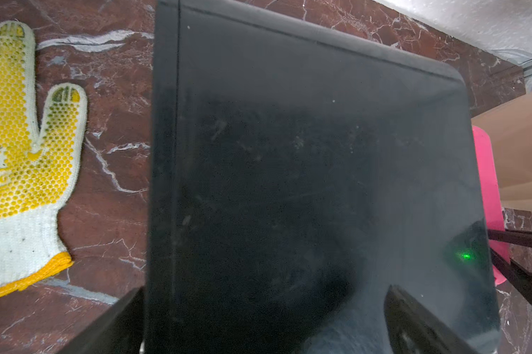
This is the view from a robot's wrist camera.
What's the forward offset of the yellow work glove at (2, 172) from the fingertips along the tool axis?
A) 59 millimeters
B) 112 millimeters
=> B) 112 millimeters
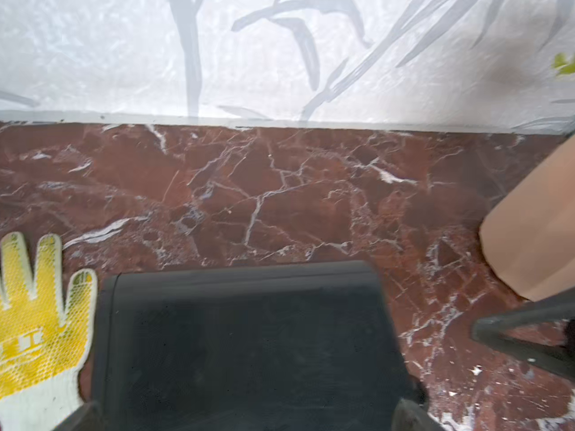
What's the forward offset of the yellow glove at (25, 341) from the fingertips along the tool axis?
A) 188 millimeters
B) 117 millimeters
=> A) 188 millimeters
